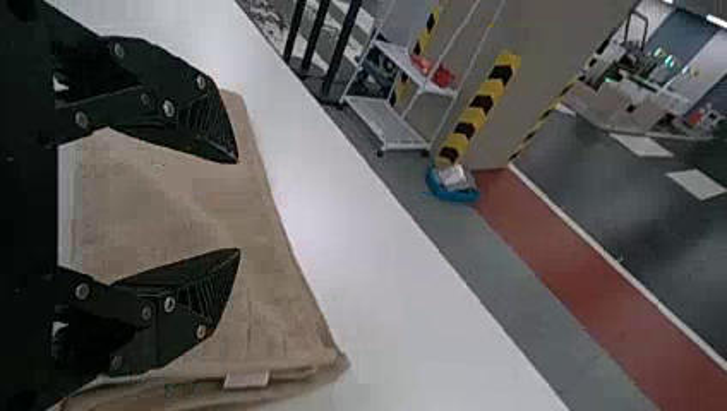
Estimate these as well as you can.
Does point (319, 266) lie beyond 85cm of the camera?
No.
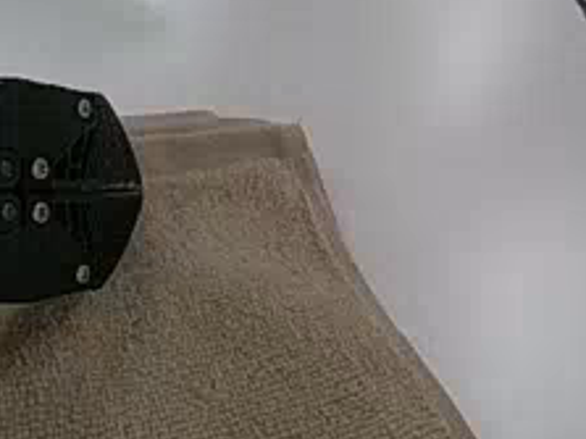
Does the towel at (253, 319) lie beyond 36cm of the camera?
No.
